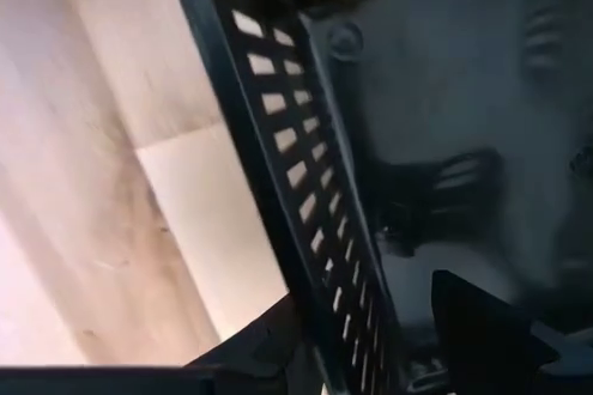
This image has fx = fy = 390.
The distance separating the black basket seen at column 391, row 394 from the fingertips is 4.0 cm.
